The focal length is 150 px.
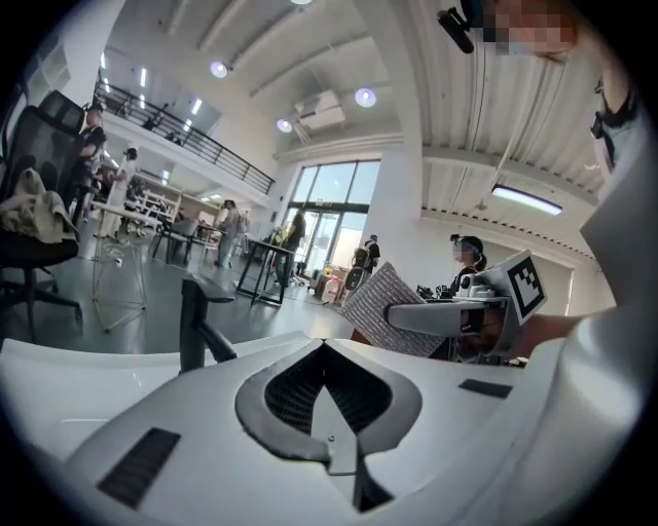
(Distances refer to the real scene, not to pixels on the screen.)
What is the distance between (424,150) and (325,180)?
3.938 m

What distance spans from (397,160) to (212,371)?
507.2 cm

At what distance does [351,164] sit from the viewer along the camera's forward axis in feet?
15.286

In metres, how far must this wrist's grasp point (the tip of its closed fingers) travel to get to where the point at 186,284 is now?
0.184

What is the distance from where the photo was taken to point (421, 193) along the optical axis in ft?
7.751

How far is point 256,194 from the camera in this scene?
548.4 centimetres

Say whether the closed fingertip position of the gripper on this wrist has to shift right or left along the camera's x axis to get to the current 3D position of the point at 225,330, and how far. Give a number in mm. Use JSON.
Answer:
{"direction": "left", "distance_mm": 810}

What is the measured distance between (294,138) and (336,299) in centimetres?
653.9

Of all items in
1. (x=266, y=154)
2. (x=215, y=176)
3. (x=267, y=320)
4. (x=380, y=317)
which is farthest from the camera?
(x=266, y=154)

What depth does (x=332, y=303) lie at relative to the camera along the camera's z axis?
3.067 metres

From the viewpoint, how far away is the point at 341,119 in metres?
3.728

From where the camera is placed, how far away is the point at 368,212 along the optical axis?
3934 mm

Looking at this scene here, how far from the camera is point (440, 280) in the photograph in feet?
9.464

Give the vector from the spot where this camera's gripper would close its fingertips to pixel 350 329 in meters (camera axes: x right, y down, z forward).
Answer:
(0.342, 0.894, 1.887)

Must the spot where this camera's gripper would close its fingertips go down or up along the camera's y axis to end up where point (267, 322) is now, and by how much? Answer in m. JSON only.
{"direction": "down", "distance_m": 0.587}

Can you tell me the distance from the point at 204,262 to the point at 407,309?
353.2 cm

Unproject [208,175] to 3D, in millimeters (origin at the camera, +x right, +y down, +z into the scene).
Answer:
(-3707, -2726, 3869)

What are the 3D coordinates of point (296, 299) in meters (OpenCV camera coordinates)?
(-0.479, 0.674, 2.584)

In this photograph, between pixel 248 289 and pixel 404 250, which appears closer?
pixel 248 289

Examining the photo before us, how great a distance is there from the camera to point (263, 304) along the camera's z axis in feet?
6.194

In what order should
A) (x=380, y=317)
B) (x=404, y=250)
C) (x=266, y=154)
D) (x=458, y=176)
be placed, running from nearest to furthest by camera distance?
(x=380, y=317), (x=458, y=176), (x=404, y=250), (x=266, y=154)

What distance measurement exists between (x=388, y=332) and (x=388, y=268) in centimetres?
7.3

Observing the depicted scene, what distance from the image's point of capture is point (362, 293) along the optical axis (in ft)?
0.573

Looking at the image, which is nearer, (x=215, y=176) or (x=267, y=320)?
(x=267, y=320)

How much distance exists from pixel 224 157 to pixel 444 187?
6.273 metres

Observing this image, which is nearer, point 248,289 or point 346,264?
point 248,289

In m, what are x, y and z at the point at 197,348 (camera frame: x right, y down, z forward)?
(-0.180, 0.126, 0.165)
